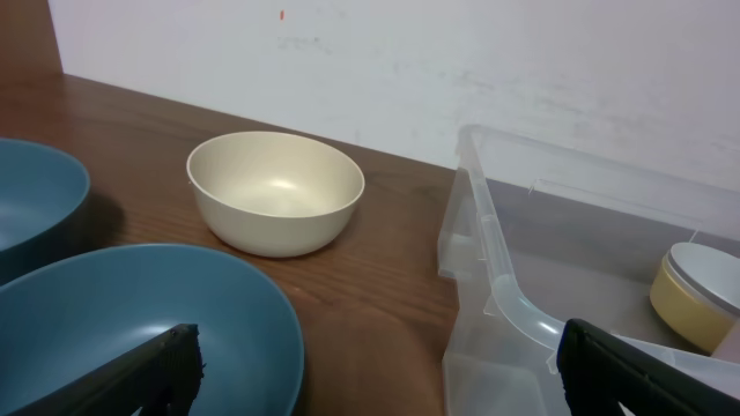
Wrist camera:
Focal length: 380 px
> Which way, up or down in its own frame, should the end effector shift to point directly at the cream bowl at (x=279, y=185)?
down
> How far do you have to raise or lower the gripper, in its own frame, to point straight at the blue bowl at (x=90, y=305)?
8.6 cm down
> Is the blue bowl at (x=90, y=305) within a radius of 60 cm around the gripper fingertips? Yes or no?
yes
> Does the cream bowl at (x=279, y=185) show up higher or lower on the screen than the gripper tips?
higher
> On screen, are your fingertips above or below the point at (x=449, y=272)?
below
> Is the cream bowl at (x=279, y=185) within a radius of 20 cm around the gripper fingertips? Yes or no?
no
